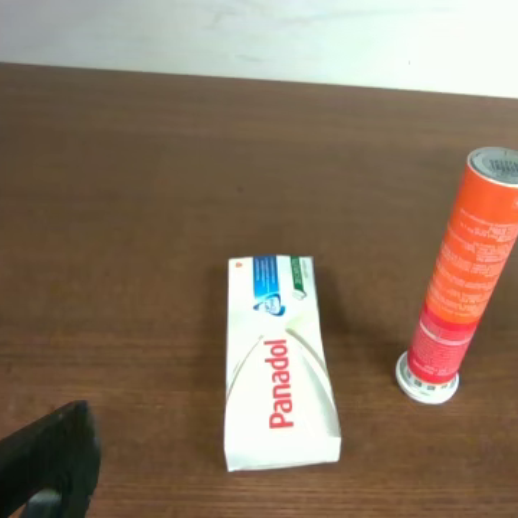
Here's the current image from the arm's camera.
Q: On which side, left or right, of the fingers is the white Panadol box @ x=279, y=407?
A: left
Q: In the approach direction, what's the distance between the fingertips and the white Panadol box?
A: about 8.9 centimeters
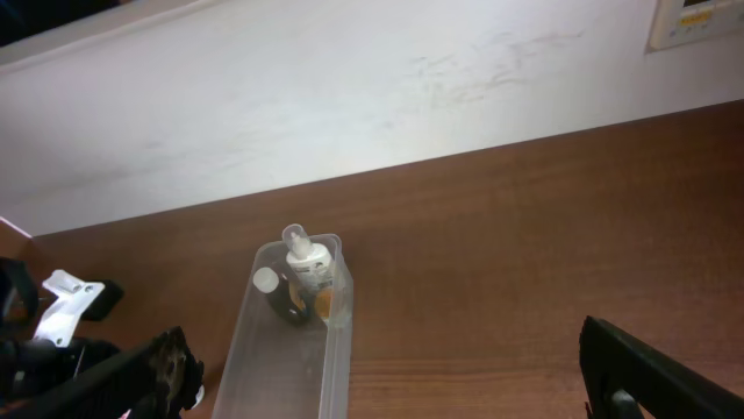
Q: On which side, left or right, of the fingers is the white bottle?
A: left
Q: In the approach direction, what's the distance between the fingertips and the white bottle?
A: about 37.8 centimeters
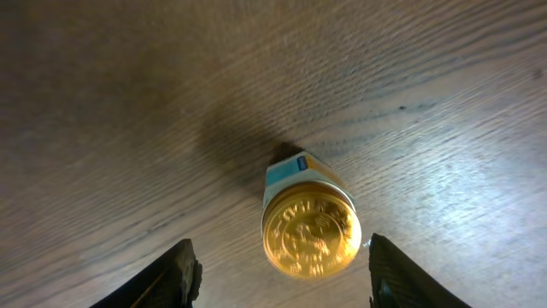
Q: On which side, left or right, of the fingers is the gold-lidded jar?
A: right
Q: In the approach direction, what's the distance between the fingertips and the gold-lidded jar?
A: about 1.2 centimeters
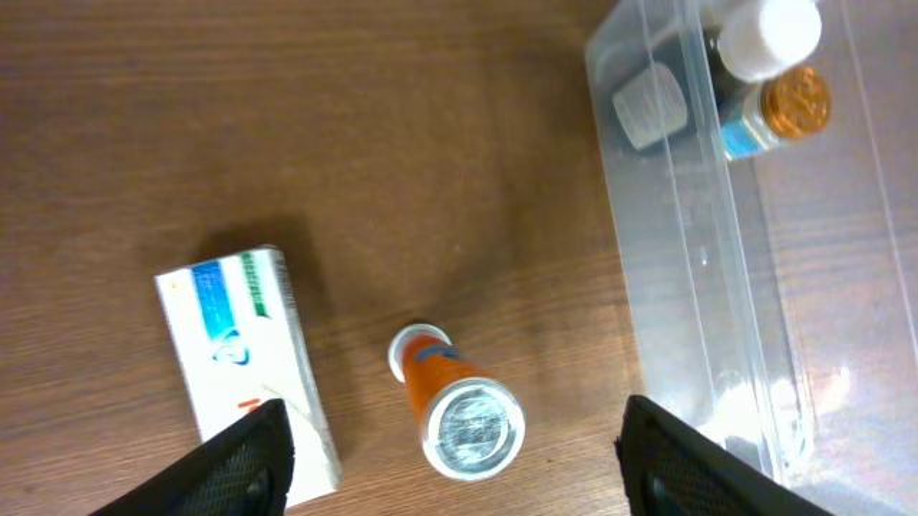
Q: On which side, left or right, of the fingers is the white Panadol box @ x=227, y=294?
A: left
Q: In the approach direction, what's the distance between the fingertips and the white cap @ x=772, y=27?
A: about 13.2 centimeters
